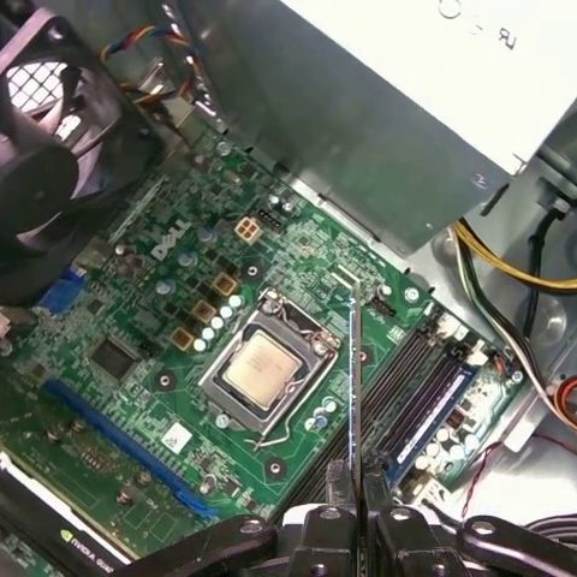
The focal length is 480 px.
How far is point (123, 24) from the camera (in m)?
0.19
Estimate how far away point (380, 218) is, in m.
0.24
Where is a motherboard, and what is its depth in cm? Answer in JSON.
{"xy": [168, 391], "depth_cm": 25.5}
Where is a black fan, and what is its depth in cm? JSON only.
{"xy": [30, 195], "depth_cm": 16.0}
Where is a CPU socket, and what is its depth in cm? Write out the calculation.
Pixel: (278, 357)
Opposite edges: (232, 418), (307, 315)
Apparent span = sqrt((307 - 232)**2 + (418 - 315)**2) = 127 px
True span ~ 6.7 cm
Depth = focal length * true span / apparent span = 480 * 6.7 / 127 = 25.3 cm
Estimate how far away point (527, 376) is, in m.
0.26
